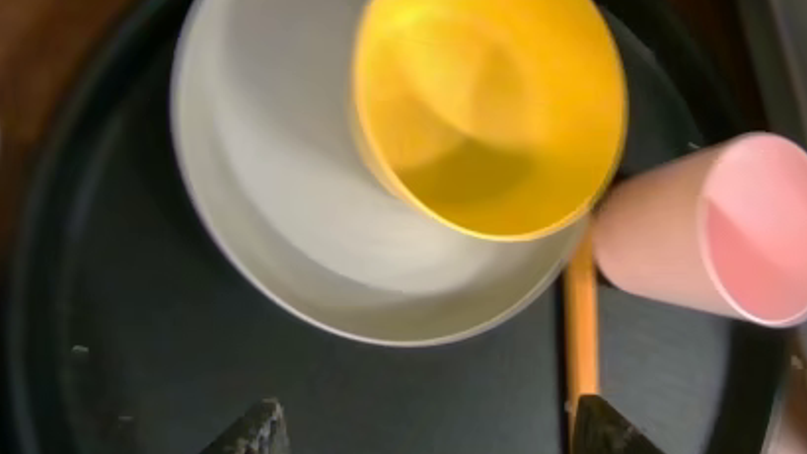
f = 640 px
The fingertips would draw even with the bowl near (488, 66) after a forward move of 8.9 in.
The fingertips would draw even with the large round black tray near (150, 344) after a forward move of 4.8 in.
Centering the tool tip on the bowl near (488, 66) calls for a sideways translation of 1.0 in to the right.
Measured against the claw, the large round black tray near (150, 344) lies left.
